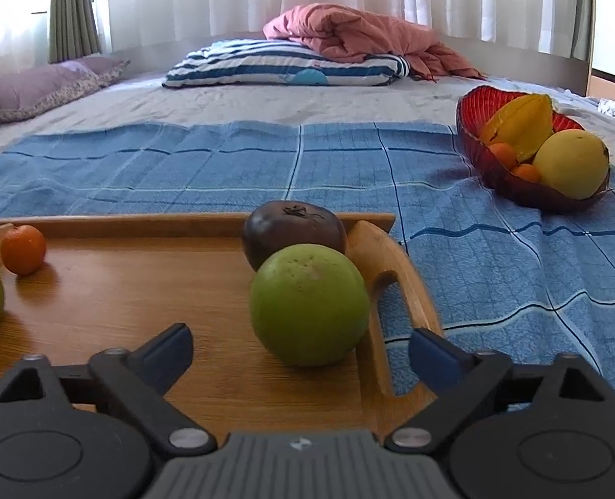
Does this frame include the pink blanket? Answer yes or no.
Yes.
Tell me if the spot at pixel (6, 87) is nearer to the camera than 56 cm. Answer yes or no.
No.
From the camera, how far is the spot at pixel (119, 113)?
I'd say 78.0 cm.
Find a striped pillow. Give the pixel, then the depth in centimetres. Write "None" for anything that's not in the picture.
(286, 65), 95.6 cm
